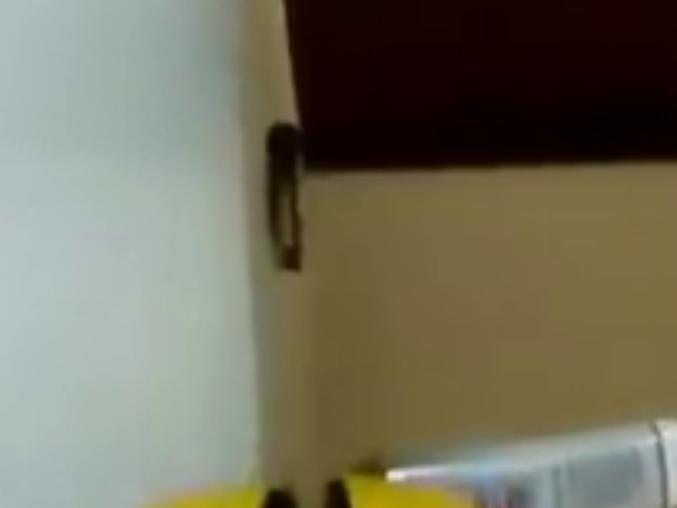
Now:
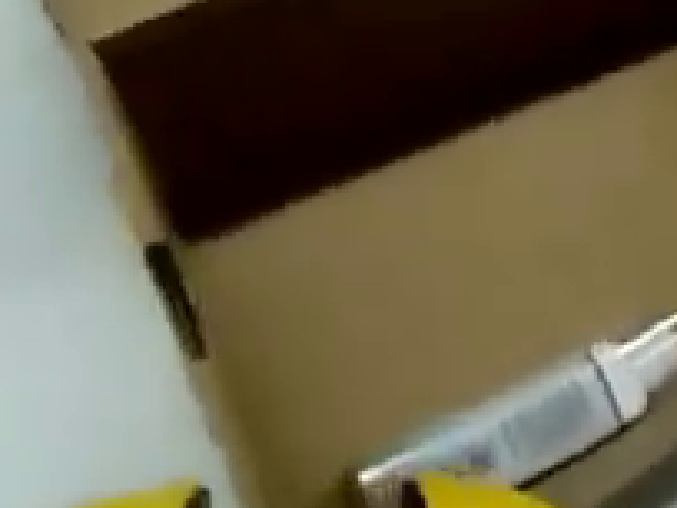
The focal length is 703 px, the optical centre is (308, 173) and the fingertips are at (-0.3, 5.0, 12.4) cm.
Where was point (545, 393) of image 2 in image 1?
[605, 449]
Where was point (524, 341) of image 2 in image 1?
[600, 391]
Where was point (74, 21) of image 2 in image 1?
out of view
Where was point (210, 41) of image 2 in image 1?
out of view
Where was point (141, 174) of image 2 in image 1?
[286, 52]
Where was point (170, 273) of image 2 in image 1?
[287, 168]
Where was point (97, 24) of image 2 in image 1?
out of view
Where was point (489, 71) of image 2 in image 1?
[628, 110]
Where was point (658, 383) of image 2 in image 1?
out of view
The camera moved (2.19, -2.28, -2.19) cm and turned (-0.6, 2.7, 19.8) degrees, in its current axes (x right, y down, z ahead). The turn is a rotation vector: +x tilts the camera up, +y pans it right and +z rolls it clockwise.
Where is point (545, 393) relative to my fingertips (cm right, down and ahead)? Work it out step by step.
Match in image 1: (605, 449)
Lens distortion: too large to triangulate
Depth ≈ 19.1 cm
Right of the camera ≈ 7.0 cm
Down from the camera ≈ 6.4 cm
Offset = (right, down, depth) − fingertips = (7.0, 6.4, 19.1) − (-0.3, 5.0, 12.4) = (7.3, 1.4, 6.7) cm
Is that point where the fingertips would close? no
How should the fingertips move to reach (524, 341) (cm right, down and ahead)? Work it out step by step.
Match in image 1: (600, 391)
Lens distortion: too large to triangulate
Depth ≈ 22.6 cm
Right of the camera ≈ 7.3 cm
Down from the camera ≈ 5.7 cm
Offset = (right, down, depth) − fingertips = (7.3, 5.7, 22.6) − (-0.3, 5.0, 12.4) = (7.6, 0.7, 10.2) cm
Is that point where the fingertips would close? no
